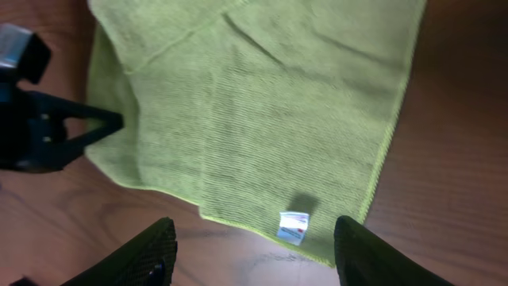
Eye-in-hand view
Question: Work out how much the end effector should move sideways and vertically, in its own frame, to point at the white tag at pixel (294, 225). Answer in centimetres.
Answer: Right 3.4cm; down 7.6cm

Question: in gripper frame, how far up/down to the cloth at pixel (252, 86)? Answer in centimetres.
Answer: Up 2.4cm

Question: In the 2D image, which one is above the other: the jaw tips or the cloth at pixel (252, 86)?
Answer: The cloth at pixel (252, 86)

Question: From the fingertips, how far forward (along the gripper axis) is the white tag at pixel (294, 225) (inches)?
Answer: 3.5in

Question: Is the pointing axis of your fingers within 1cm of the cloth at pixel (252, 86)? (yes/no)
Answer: No

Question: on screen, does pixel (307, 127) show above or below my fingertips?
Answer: Above

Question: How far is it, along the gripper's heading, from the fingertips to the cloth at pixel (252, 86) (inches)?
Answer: 5.6in

